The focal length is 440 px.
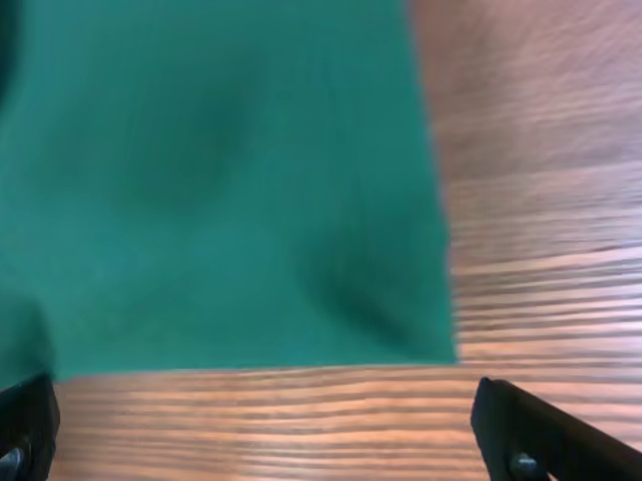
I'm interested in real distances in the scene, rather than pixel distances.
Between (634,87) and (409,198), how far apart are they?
0.202 ft

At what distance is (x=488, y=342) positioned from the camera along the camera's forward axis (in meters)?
0.157

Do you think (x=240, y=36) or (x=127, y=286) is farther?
(x=127, y=286)

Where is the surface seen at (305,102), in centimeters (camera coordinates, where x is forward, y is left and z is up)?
(13.6, 0.5, 4.3)

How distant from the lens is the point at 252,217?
15.6cm

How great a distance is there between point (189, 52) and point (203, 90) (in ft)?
0.041

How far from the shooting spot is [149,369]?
202mm

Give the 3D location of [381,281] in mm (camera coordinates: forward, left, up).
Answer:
(155, -21, -14)

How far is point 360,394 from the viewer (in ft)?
0.590

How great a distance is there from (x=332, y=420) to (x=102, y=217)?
5.15 inches

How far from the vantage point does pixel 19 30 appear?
145 mm

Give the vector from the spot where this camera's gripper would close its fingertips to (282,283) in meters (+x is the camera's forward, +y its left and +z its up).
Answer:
(0.070, 0.004, 0.018)

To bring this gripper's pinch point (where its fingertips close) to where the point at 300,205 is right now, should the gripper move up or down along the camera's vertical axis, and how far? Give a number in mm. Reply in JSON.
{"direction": "up", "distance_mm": 47}

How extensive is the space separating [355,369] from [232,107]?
0.361 ft

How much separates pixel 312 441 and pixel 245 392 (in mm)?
38

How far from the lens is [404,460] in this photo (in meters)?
0.189

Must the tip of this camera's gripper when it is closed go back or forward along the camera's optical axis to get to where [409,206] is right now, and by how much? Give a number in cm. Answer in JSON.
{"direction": "forward", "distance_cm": 4.8}

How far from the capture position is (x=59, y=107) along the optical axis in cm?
15.5

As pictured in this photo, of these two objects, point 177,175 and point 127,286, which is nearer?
point 177,175

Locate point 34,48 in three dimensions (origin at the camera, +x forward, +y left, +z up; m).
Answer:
(0.147, 0.105, 0.070)

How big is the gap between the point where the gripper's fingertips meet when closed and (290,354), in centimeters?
8.5

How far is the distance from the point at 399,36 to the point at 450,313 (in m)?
0.091

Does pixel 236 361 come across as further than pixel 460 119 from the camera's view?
Yes

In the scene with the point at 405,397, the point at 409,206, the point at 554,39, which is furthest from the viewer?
the point at 405,397

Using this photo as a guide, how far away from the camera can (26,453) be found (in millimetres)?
76

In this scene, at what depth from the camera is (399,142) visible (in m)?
0.135

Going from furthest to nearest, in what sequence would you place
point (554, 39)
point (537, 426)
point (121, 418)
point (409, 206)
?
point (121, 418) > point (409, 206) > point (554, 39) > point (537, 426)
